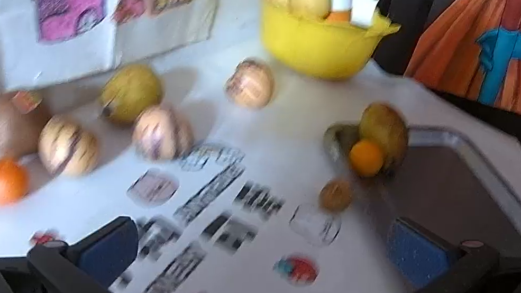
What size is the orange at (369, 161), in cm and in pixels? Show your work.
Actual size ≈ 3.6 cm
Edges: (354, 145), (379, 171)
Size in pixels = √((379 - 354)² + (171 - 145)²) = 36 px
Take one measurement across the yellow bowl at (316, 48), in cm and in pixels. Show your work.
Actual size ≈ 16.2 cm
Edges: (261, 32), (373, 50)
Size in pixels = √((373 - 261)² + (50 - 32)²) = 113 px
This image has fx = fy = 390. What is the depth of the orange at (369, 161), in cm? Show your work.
Depth = focal length · actual size / size in pixels = 390 · 3.6 / 36 = 39.0 cm
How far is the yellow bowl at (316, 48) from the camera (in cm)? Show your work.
Depth = focal length · actual size / size in pixels = 390 · 16.2 / 113 = 55.9 cm
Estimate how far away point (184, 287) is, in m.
0.228
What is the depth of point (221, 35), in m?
0.568
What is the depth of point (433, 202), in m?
0.361
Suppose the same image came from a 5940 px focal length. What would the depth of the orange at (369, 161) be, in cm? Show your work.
Depth = focal length · actual size / size in pixels = 5940 · 3.6 / 36 = 594.0 cm
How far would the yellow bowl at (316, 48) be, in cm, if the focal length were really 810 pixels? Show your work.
Depth = focal length · actual size / size in pixels = 810 · 16.2 / 113 = 116.1 cm
